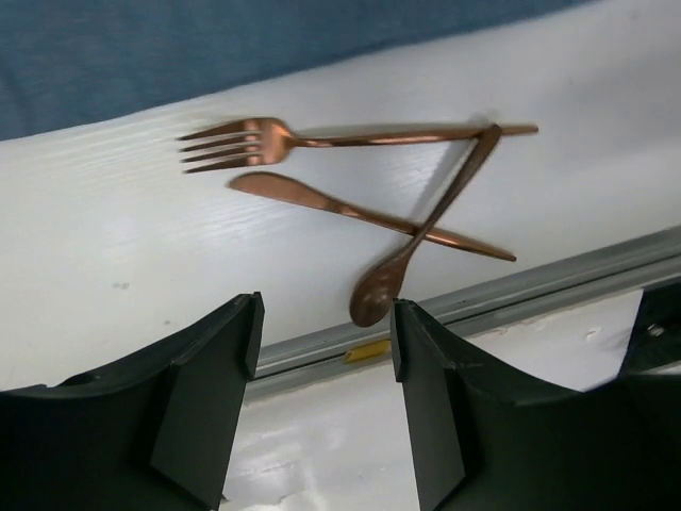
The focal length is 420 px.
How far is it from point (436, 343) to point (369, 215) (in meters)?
0.180

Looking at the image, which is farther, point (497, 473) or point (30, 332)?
point (30, 332)

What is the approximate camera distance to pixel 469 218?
291 mm

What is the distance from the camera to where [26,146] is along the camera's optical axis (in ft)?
0.707

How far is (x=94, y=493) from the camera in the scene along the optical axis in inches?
2.40

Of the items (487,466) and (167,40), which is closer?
(487,466)

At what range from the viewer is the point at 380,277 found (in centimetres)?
29.0

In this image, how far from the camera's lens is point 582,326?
36.3cm

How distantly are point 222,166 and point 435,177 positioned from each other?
0.434 feet

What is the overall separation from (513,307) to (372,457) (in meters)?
0.201

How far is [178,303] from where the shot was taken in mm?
283

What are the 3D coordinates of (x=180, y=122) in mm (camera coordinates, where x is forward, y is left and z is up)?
(224, 86, 74)

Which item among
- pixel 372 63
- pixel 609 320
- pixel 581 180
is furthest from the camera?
pixel 609 320

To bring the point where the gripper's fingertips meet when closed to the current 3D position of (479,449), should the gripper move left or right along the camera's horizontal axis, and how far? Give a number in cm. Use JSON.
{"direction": "right", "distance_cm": 2.7}

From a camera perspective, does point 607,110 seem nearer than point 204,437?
No

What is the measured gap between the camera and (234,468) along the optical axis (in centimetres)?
37.9

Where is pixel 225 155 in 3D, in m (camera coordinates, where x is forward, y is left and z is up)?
(0.235, 0.065, 0.058)

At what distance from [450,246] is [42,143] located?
0.252 m

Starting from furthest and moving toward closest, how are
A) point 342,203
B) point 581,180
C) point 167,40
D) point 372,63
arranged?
point 581,180 → point 342,203 → point 372,63 → point 167,40

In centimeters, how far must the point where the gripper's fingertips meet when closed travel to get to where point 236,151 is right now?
12.8

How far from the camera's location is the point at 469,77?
0.788 feet

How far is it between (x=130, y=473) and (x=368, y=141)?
0.213 metres

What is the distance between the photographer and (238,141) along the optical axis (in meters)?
0.233

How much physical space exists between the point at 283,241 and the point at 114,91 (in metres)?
0.124

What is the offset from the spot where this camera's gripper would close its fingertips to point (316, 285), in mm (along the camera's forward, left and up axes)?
(147, 11, -2)

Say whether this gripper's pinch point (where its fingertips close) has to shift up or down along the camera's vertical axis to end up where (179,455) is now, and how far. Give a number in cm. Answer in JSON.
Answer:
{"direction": "down", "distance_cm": 2.3}

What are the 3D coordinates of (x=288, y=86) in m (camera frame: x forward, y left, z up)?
(0.225, 0.028, 0.093)
